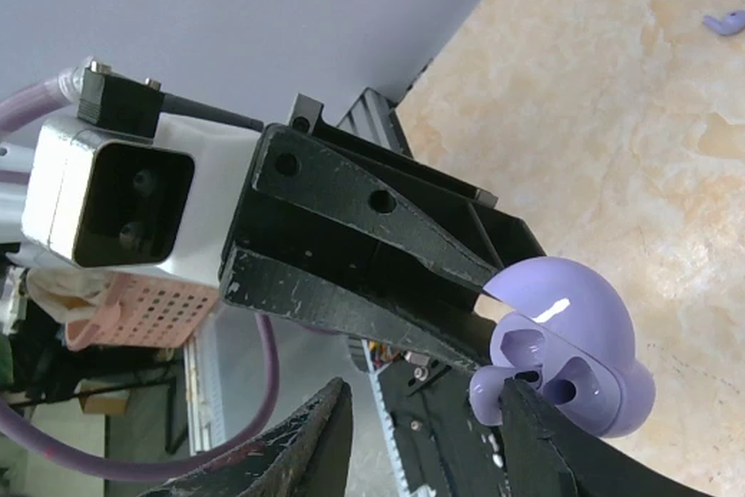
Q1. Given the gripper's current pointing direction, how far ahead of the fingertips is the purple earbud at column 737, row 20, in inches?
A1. 12.6 in

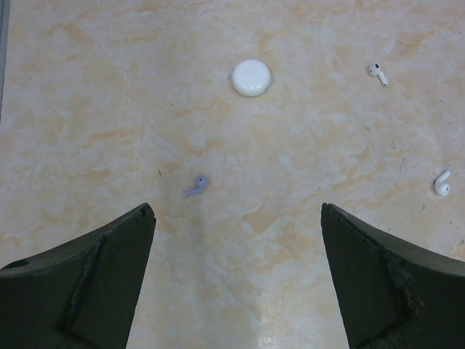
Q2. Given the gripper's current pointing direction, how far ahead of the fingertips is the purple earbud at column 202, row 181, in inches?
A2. 5.2 in

